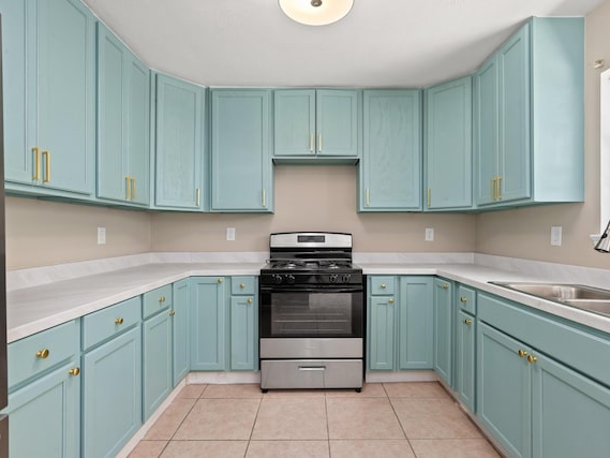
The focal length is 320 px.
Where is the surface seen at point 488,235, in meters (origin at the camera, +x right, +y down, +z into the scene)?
(1.66, 0.06, 2.89)

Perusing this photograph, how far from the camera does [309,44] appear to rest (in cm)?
216

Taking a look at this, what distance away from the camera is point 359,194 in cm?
292

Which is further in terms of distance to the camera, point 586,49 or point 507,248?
point 507,248

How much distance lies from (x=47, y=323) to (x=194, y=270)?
1.39 metres

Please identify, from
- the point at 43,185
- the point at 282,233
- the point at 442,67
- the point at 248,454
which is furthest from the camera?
the point at 282,233

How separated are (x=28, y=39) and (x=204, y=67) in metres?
1.25

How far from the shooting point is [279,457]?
1.79 meters

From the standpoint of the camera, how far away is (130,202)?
2.27m

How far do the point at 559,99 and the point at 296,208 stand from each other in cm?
211

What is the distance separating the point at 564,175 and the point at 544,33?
84cm

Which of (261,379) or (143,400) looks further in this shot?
(261,379)

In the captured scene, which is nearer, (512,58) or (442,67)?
(512,58)

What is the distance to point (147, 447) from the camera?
1.89 m

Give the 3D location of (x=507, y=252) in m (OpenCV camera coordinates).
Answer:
(1.63, 0.19, 2.57)

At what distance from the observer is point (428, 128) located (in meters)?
2.79

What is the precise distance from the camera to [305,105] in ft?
9.28

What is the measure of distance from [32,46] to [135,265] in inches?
72.7

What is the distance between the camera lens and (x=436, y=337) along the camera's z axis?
256cm

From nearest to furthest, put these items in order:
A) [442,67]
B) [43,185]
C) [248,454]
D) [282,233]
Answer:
1. [43,185]
2. [248,454]
3. [442,67]
4. [282,233]

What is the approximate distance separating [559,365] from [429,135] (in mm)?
2022

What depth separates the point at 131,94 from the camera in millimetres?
2279

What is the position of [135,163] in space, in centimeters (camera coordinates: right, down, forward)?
(-121, -47, 235)
